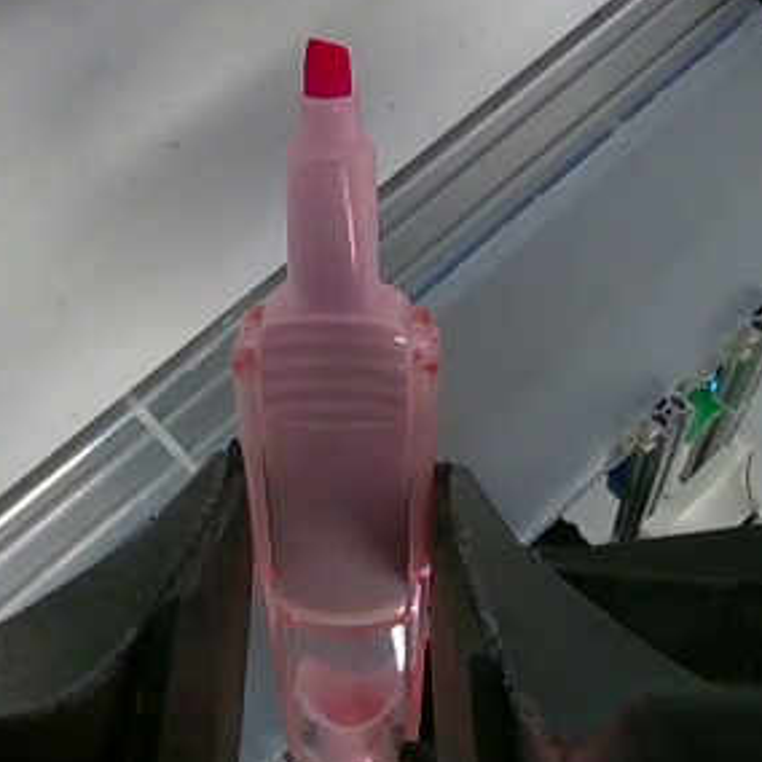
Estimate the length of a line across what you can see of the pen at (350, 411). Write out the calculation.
True size ≈ 2.5 cm
Edge pixels: (240, 411), (436, 411)
Size in pixels = 436 − 240 = 196 px
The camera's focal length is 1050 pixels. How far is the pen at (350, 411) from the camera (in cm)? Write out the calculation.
Depth = focal length × true size / size in pixels = 1050 × 2.5 / 196 = 13.4 cm
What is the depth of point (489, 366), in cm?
51.9
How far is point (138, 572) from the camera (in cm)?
9.9
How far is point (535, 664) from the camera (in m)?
0.078
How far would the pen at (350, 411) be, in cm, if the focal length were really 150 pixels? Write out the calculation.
Depth = focal length × true size / size in pixels = 150 × 2.5 / 196 = 1.9 cm
